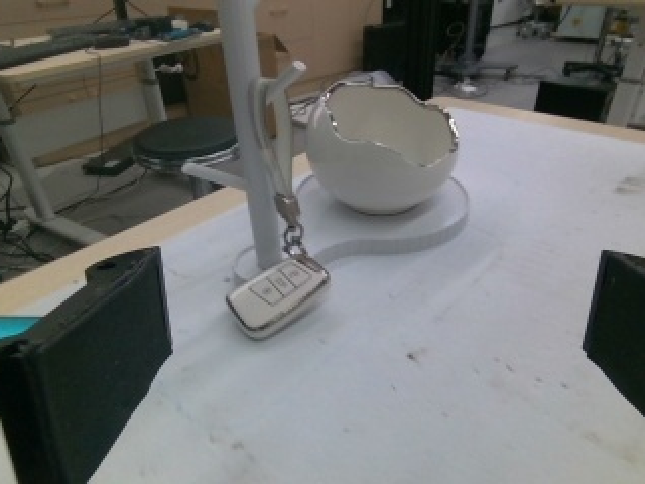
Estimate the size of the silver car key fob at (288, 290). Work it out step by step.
True size ≈ 6.8 cm
Edge pixels: (240, 320), (323, 269)
Size in the image = sqrt((323 - 240)^2 + (320 - 269)^2) = 97 px
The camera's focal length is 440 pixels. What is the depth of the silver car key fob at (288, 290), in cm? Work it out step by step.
Depth = focal length * true size / size in the image = 440 * 6.8 / 97 = 30.8 cm
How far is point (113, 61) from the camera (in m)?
1.262
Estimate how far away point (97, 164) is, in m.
2.129
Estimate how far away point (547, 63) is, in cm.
400.4
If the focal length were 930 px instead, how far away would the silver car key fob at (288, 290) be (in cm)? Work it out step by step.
Depth = focal length * true size / size in the image = 930 * 6.8 / 97 = 65.2 cm
